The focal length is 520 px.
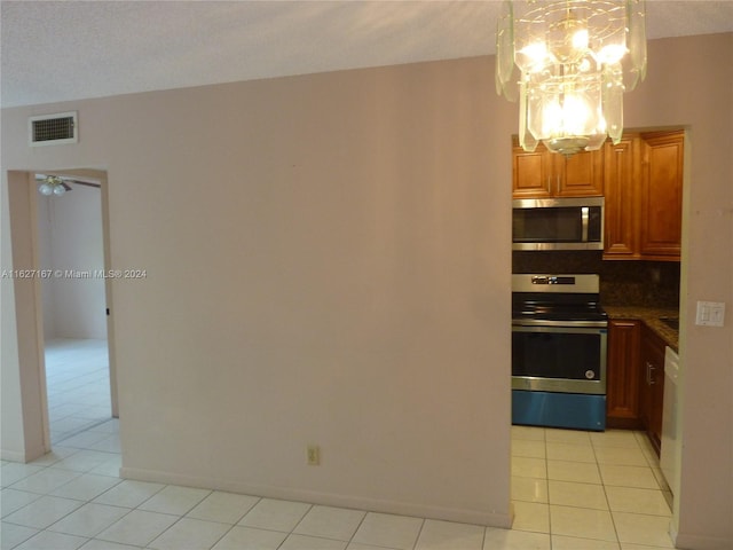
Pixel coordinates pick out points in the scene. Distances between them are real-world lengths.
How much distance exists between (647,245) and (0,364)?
4.72 metres

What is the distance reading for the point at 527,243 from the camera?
4.05 metres

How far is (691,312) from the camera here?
7.75ft

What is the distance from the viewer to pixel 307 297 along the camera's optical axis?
2838 millimetres

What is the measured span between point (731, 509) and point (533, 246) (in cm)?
213

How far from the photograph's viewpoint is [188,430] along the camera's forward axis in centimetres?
312

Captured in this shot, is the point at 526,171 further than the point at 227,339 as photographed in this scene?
Yes

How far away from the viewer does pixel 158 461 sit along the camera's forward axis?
126 inches

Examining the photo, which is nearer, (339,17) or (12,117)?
(339,17)

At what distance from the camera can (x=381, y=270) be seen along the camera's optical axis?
2.72m

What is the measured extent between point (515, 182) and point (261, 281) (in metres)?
2.24

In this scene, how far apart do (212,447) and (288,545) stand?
2.76 feet

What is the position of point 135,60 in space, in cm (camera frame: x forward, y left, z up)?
(250, 111, 104)

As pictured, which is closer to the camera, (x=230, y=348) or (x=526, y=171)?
(x=230, y=348)

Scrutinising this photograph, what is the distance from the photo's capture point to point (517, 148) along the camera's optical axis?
3.87 m

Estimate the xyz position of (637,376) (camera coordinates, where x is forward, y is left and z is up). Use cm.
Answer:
(380, -199, -74)

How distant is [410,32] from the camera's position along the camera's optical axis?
219 centimetres

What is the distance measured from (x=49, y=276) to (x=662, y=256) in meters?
8.14

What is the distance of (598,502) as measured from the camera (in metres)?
2.88

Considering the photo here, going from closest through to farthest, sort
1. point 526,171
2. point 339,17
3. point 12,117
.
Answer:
point 339,17, point 12,117, point 526,171

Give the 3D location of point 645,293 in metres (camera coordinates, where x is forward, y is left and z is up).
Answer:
(4.27, -2.30, -0.16)

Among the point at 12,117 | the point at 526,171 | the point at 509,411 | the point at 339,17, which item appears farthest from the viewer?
the point at 526,171

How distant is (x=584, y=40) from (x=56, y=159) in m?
3.18
